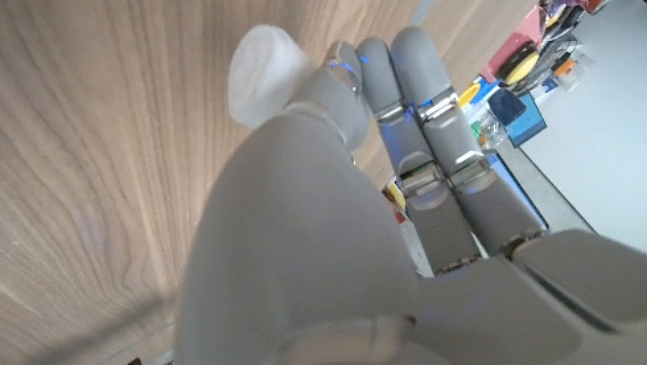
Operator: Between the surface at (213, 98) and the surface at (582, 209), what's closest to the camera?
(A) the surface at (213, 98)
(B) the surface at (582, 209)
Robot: A
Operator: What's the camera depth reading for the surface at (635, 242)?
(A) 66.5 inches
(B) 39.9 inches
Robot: A
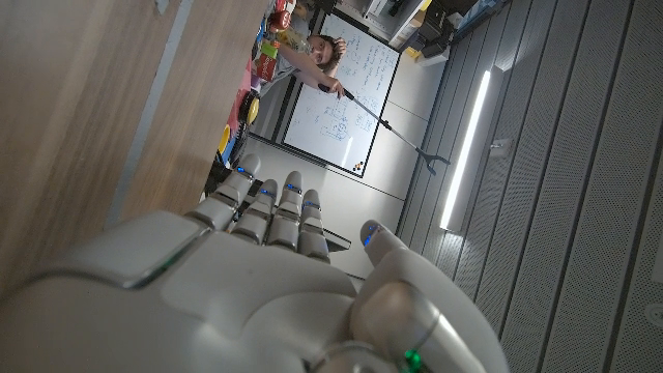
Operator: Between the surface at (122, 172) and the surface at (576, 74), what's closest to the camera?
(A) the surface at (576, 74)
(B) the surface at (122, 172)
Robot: B
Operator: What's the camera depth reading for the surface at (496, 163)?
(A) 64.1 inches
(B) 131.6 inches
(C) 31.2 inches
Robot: A
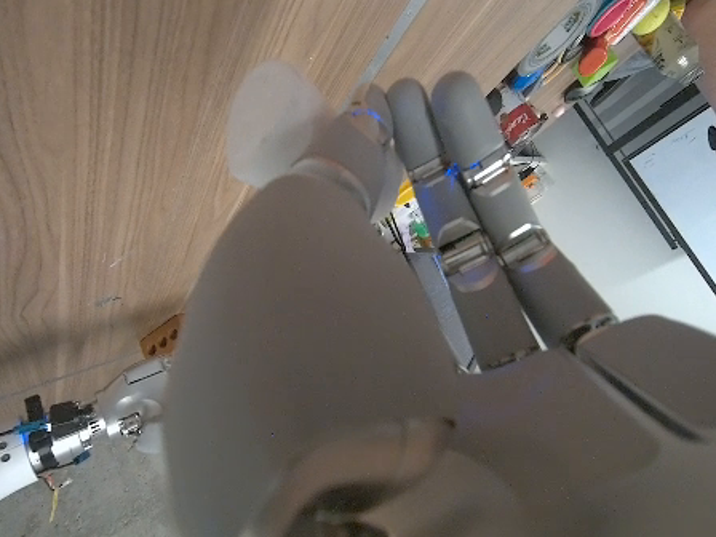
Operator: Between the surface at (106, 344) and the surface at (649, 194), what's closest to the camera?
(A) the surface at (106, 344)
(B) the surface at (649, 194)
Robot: A
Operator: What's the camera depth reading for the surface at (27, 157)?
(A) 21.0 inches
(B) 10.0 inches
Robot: B
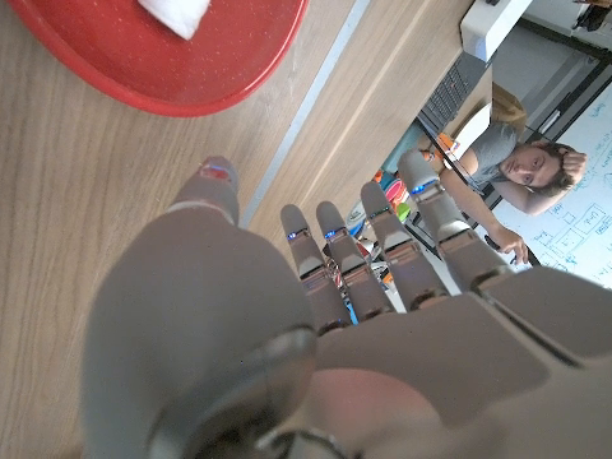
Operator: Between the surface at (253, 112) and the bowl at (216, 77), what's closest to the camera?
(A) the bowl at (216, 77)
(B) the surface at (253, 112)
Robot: A
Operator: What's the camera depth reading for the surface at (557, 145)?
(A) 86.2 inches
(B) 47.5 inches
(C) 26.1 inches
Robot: B
